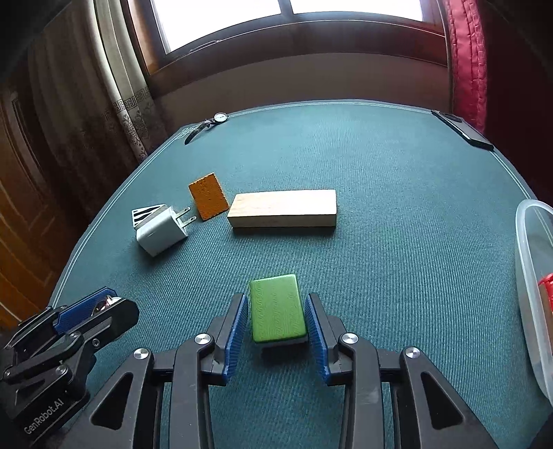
Turning the image 90 degrees counterclockwise, in which half would the white charger land, bottom or top? -> bottom
If the white charger tows the wooden block located at <283, 207> behind it, which way is the pair heading in the image, right or left? -> left
First claim: the orange block located at <208, 196> is not nearer the camera than the wristwatch. Second claim: the wristwatch is not nearer the camera than the orange block located at <208, 196>. Which is accurate, the first claim or the second claim? -> the second claim
Imagine walking toward the camera from a point far beyond both objects along its line of sight. Which would you reach second, the wristwatch or the white charger? -> the white charger
Suppose a radar at the camera lens pinged once. Would the echo off the white charger arrive before the echo off the green block located at <277, 313>? -> no
